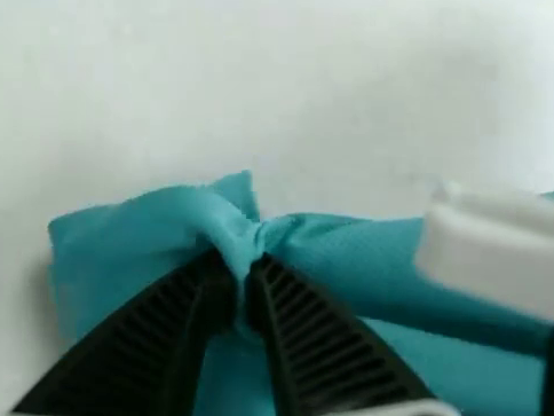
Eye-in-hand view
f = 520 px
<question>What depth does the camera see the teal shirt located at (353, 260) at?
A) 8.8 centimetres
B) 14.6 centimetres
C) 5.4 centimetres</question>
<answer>B)</answer>
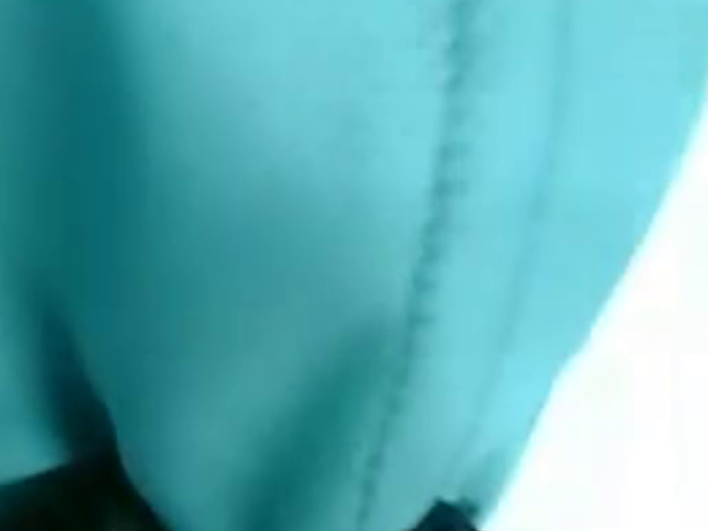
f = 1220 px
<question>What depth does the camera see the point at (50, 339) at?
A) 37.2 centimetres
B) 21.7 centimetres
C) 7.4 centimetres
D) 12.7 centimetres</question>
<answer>D)</answer>
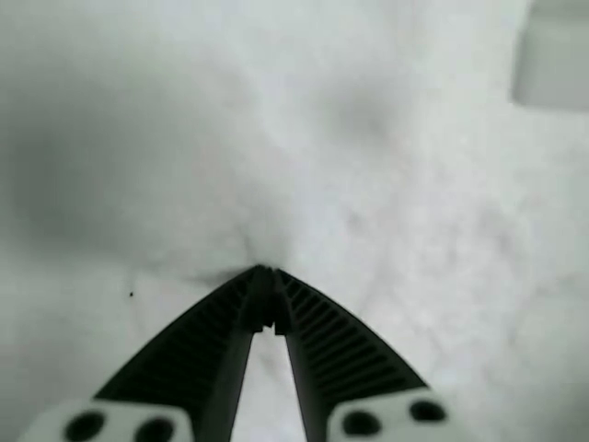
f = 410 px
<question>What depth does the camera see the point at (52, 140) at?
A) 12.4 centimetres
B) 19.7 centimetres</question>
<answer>A)</answer>
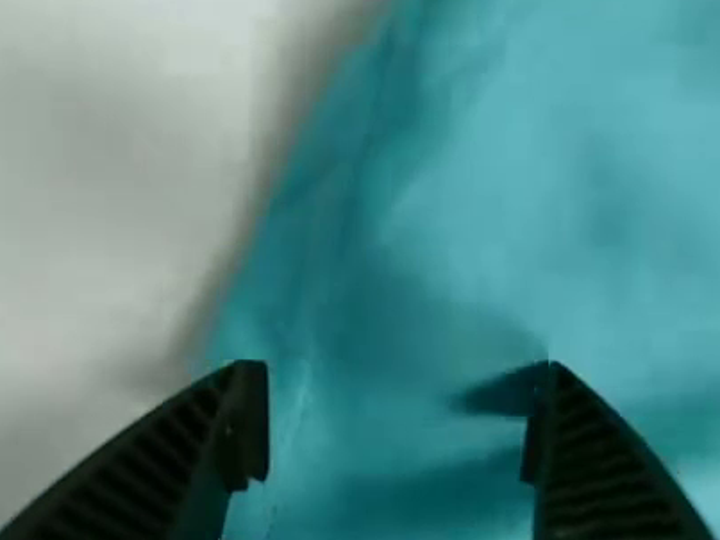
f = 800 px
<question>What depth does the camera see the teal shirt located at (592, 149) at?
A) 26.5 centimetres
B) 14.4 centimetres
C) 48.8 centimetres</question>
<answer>B)</answer>
